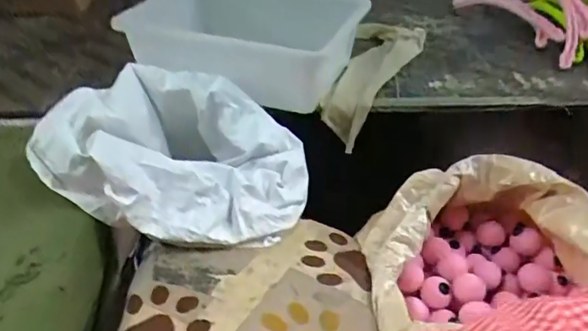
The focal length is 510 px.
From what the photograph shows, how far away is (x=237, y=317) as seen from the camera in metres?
0.594

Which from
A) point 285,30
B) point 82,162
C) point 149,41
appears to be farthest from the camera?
point 285,30

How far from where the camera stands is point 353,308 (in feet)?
2.017

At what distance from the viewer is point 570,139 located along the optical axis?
36.28 inches

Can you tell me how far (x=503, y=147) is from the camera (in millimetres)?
922

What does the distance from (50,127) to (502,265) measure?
64.8cm

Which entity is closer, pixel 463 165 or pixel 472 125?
pixel 463 165

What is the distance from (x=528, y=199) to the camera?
2.347 ft

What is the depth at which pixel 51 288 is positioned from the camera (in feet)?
1.793

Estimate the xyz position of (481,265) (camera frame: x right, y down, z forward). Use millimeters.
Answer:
(265, 141, 724)

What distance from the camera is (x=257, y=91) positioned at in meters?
0.852

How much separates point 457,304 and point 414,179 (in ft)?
0.592

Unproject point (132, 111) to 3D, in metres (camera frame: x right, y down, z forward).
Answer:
(-0.236, -0.080, 0.751)

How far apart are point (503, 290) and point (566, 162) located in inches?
15.37

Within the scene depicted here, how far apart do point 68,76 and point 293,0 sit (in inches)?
16.30

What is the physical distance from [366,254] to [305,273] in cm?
9.5

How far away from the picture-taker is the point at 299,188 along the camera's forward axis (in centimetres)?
73.9

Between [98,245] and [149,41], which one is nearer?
[98,245]

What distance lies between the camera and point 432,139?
2.926 feet

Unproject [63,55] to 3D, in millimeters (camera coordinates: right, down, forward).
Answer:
(-397, -190, 886)

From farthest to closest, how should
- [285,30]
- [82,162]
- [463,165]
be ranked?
[285,30], [463,165], [82,162]

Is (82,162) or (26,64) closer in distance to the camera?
(82,162)

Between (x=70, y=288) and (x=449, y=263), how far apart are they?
18.93 inches
